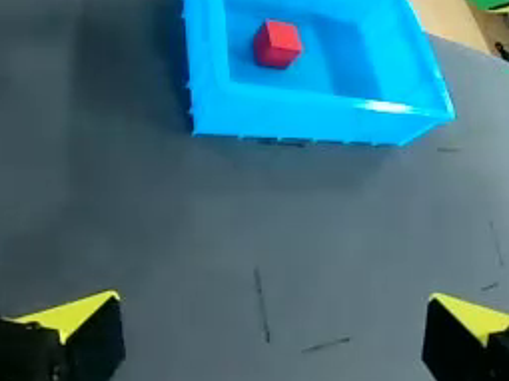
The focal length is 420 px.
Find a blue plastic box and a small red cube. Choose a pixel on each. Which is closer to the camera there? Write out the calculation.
Blue plastic box: pixel (362, 86), depth ~ 41.4 cm
Small red cube: pixel (278, 42), depth ~ 33.9 cm
Compare the depths: 33.9 < 41.4
Closer to the camera: small red cube
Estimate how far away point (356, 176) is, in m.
0.362
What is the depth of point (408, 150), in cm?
41.0
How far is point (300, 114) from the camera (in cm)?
30.2
